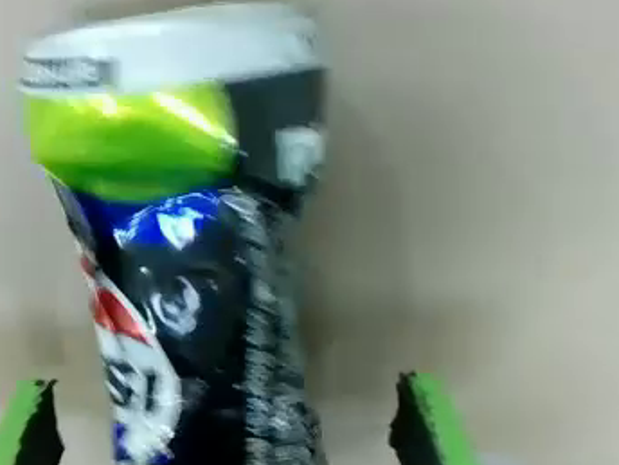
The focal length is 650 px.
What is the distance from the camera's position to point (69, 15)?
0.133 meters

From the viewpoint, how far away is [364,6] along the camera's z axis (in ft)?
0.471

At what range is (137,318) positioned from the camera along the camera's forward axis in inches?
4.31

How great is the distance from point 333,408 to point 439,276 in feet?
0.151

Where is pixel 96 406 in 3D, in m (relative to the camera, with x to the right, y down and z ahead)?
(-0.056, 0.048, 0.165)

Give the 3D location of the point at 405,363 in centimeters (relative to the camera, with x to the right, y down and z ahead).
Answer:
(2.7, 3.5, 17.5)

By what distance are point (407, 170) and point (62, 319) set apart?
0.094 meters

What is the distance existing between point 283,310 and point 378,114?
0.060 metres

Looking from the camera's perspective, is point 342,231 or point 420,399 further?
point 342,231

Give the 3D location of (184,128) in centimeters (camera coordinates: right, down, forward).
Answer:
(-1.9, -1.6, 10.0)

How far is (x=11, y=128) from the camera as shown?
13.9cm

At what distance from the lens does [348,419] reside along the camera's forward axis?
17.8cm

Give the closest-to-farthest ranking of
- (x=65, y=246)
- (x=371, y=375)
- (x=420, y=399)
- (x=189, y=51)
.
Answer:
(x=189, y=51) < (x=420, y=399) < (x=65, y=246) < (x=371, y=375)

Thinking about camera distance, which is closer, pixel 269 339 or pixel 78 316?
pixel 269 339

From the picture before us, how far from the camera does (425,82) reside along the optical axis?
0.151 meters

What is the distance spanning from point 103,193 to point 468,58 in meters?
0.094

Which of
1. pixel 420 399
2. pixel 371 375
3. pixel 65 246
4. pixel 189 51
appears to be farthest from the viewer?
pixel 371 375

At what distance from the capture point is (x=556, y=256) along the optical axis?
6.79 inches

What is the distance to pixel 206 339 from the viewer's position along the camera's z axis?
4.36 inches

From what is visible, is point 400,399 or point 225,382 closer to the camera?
point 225,382

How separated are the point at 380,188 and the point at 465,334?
1.95 inches

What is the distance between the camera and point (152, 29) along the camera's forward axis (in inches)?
3.87

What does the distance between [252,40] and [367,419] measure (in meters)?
0.116
